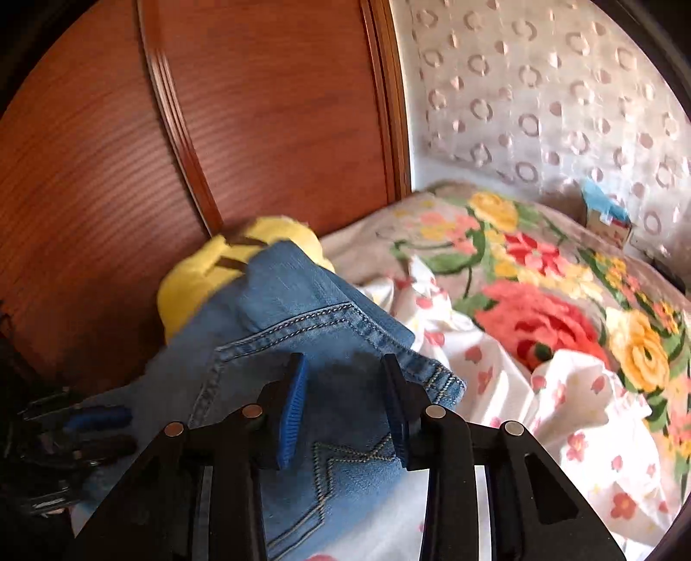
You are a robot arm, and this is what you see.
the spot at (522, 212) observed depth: 823 millimetres
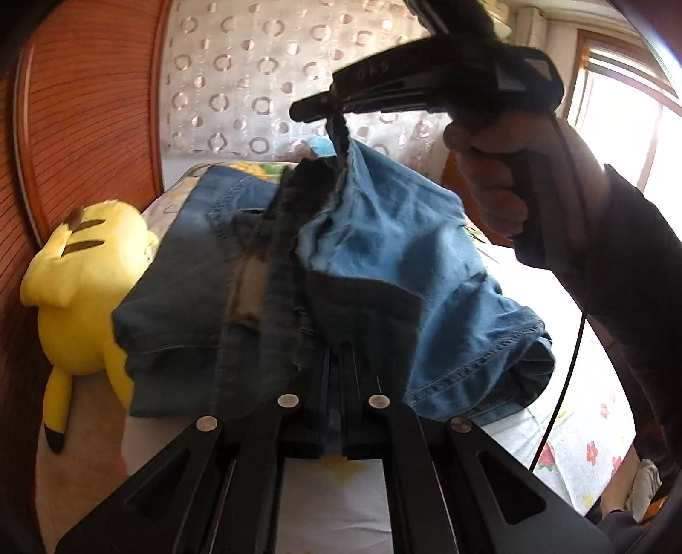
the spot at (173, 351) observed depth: 138 millimetres
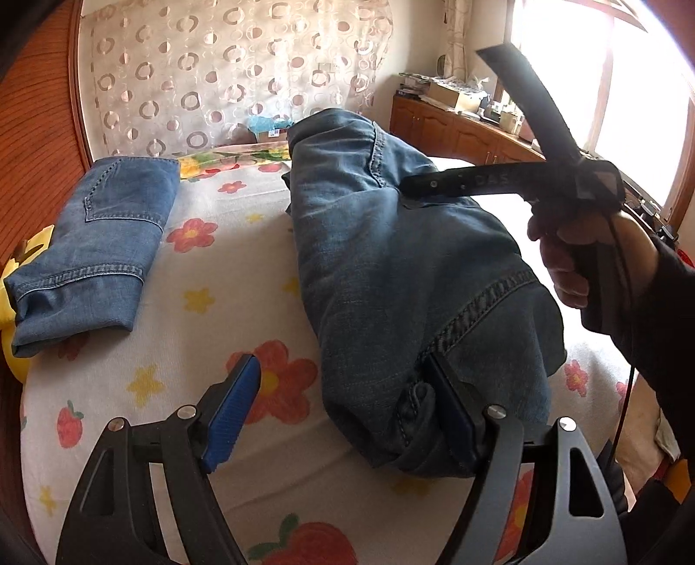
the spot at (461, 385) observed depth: 84 millimetres
